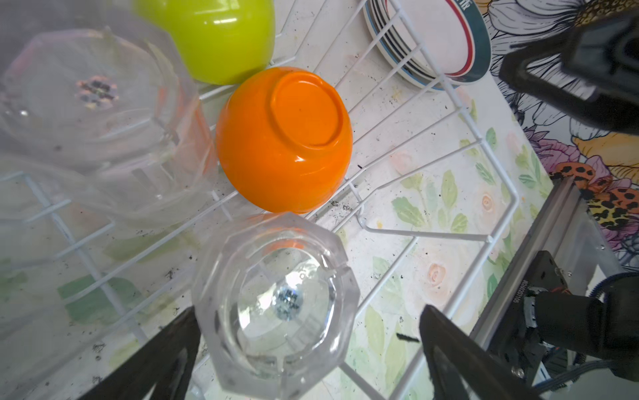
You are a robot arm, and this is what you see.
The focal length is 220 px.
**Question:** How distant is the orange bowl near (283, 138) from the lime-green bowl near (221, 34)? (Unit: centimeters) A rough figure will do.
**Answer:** 9 cm

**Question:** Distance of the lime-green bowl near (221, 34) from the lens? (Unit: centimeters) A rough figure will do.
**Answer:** 16 cm

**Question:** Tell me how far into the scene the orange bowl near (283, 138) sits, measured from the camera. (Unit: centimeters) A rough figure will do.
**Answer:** 14 cm

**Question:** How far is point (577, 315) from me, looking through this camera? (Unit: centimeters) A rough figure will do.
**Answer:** 26 cm

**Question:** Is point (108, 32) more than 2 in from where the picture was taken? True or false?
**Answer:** true

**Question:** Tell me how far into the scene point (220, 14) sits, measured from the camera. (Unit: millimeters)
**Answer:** 155 mm

